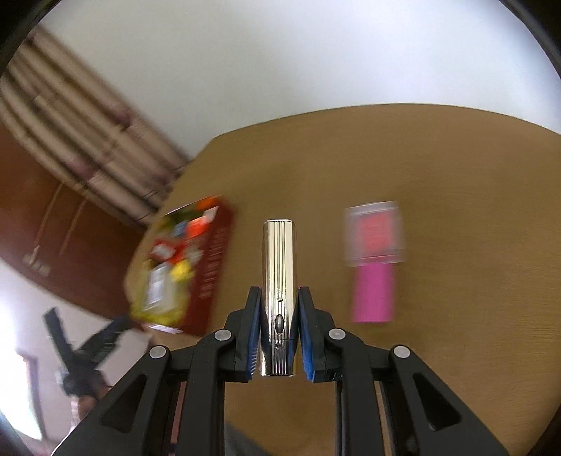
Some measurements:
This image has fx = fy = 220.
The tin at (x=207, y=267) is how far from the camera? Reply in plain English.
It's 359 mm away.
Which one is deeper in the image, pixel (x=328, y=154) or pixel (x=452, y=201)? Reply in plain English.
Looks like pixel (x=328, y=154).
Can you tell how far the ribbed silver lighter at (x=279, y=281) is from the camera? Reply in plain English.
Somewhere near 108 mm.
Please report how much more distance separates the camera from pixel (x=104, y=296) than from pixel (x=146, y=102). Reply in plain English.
Approximately 274 mm.
